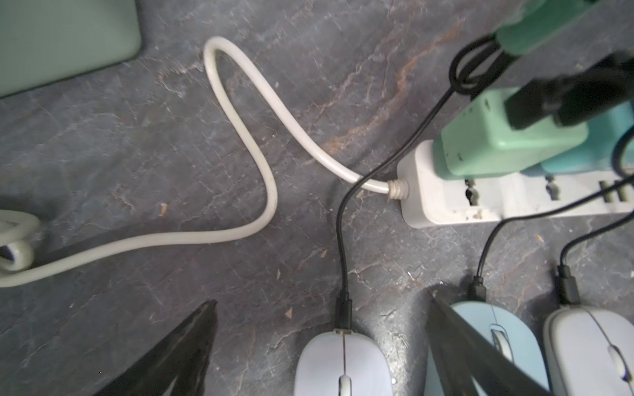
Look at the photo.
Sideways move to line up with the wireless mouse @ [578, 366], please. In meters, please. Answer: right: 0.146
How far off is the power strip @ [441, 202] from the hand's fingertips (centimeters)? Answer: 8.9
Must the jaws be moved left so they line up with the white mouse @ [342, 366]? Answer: No.
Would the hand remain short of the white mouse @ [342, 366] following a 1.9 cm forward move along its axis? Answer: No.
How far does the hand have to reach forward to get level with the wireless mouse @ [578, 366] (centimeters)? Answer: 0.7
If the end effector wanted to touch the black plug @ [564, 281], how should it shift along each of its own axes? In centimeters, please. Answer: right: 16.1, then down: 2.7, then forward: 4.2
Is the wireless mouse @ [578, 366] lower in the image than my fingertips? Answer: Yes.
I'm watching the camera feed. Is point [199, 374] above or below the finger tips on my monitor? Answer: Below.
